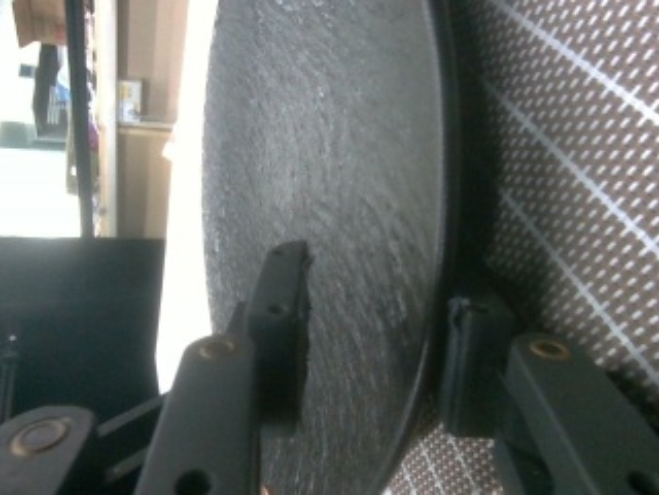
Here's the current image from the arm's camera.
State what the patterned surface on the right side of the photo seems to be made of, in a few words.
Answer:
Woven fabric or matting
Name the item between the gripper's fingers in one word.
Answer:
Plate
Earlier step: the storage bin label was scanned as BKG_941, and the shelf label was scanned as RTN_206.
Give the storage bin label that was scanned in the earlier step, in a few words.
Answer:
BKG_941
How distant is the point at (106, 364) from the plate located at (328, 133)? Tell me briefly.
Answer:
Straight line: 1.69 meters.
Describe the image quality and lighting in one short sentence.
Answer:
The image is a little soft, with a washed-out bright area on the left.
